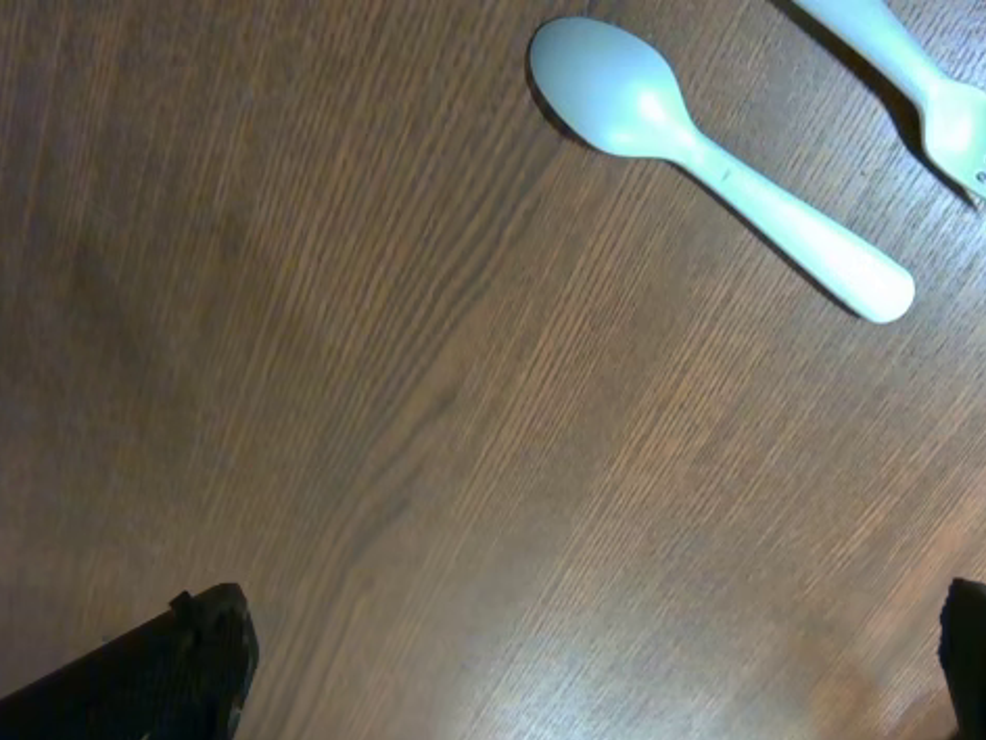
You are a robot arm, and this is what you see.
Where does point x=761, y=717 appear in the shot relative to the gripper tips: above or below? below
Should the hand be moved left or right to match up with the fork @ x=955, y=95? right
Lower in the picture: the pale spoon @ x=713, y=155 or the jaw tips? the jaw tips
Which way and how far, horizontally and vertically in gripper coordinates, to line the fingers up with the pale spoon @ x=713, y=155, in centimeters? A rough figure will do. right: 4 cm; up: 4 cm
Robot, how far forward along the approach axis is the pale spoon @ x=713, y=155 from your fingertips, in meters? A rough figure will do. 0.16 m
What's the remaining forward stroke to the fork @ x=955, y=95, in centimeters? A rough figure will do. 16 cm
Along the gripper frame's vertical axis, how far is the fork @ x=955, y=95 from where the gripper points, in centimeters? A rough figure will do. up: 6 cm
